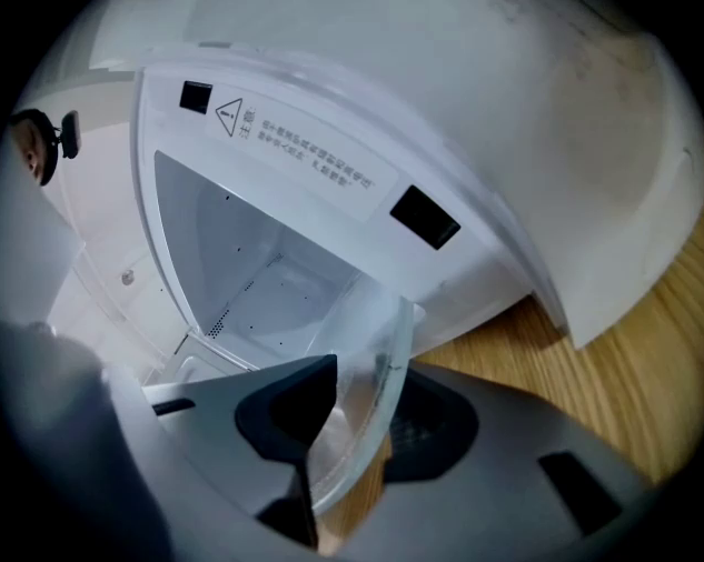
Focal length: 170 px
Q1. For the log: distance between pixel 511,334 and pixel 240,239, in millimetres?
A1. About 330 millimetres.

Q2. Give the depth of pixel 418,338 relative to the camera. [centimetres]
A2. About 9.0 centimetres.

